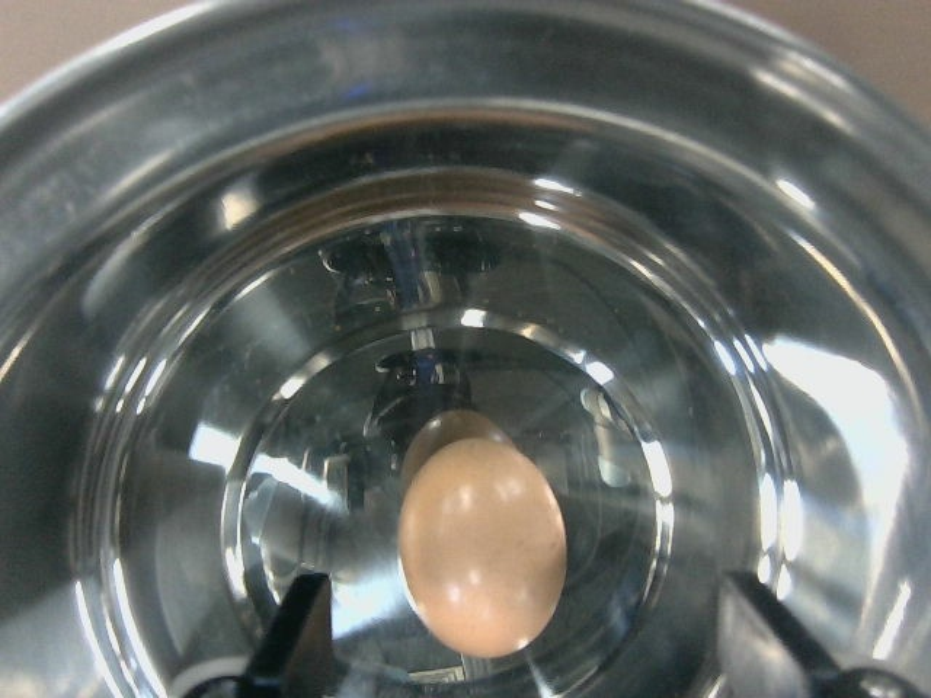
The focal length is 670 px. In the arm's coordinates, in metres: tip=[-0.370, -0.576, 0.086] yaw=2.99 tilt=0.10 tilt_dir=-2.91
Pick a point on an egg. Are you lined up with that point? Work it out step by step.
Egg: pixel (480, 543)
Going straight down, the gripper lands at: (520, 590)
Gap right in the image ≈ -0.009 m
Gap up in the image ≈ 0.013 m
Image right, in the arm's axes = (cos(yaw), sin(yaw)) = (cos(2.99), sin(2.99)) = (-0.989, 0.151)
Image up, in the arm's axes = (-sin(yaw), cos(yaw)) = (-0.151, -0.989)
Move = gap right * image right + gap up * image up = -0.009 * (-0.989, 0.151) + 0.013 * (-0.151, -0.989) = (0.007, -0.014) m
New position = tip + move = (-0.370, -0.576) + (0.007, -0.014) = (-0.363, -0.590) m
Distance to move = sqrt(0.007^2 + (-0.014)^2) = 0.016 m
Lined up (within 0.02 m)? 0.016 < 0.02, so yes
